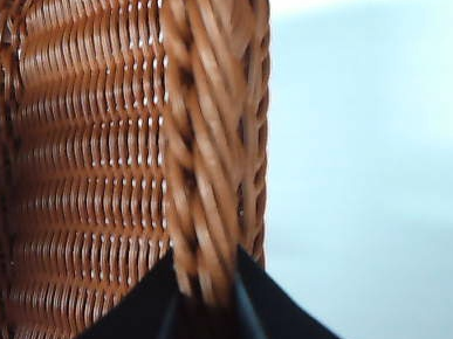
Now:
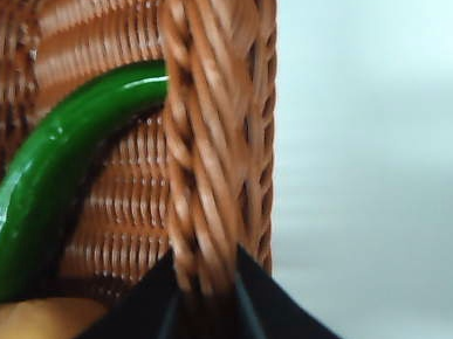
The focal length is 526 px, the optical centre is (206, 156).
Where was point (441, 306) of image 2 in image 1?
[429, 329]
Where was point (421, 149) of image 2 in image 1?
[435, 193]
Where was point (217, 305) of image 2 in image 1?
moved
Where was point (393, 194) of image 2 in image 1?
[404, 228]
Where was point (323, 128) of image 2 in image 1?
[353, 162]
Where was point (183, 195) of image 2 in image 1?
moved
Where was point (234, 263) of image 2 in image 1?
on the gripper
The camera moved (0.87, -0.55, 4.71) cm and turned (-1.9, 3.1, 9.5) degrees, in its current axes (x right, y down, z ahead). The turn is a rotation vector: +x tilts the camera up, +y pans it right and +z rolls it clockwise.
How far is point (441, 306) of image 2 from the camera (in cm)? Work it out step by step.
In image 1: (429, 329)
Lens distortion: small
Without the rotation = (429, 329) rotated by (1.9, -3.1, -9.5) degrees = (417, 271)
Shift in y = 271 - 306 = -35 px
Pixels from centre = 271 - 156 = 115 px
Depth = (focal length × move down - pixels from centre × move ahead) / shift = (526 × (-0.55) - 115 × 4.71) / (-35) = (-289.3 - 541.65) / (-35) = -830.95 / (-35) = 23.7 cm
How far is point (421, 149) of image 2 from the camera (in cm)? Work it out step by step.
In image 1: (435, 193)
Lens distortion: small
Without the rotation = (435, 193) rotated by (1.9, -3.1, -9.5) degrees = (403, 140)
Shift in x = 403 - 421 = -18 px
Pixels from centre = 403 - 206 = 197 px
Depth = (focal length × move right - pixels from centre × move ahead) / shift = (526 × 0.87 - 197 × 4.71) / (-18) = (457.62 - 927.87) / (-18) = -470.25 / (-18) = 26.1 cm
